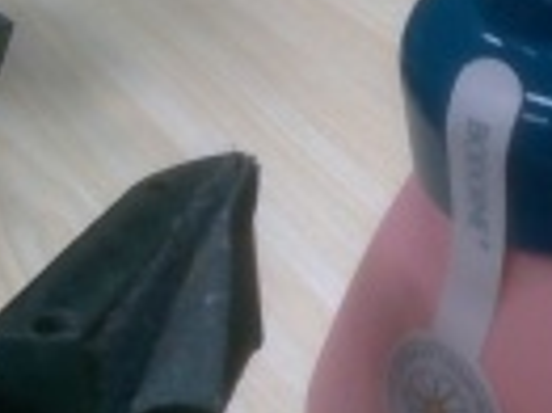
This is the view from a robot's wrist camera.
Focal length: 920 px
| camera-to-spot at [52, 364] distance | 7.1 cm |
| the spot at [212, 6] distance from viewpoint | 36.0 cm |
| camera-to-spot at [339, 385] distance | 11.5 cm |
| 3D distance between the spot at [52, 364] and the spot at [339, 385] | 5.0 cm |
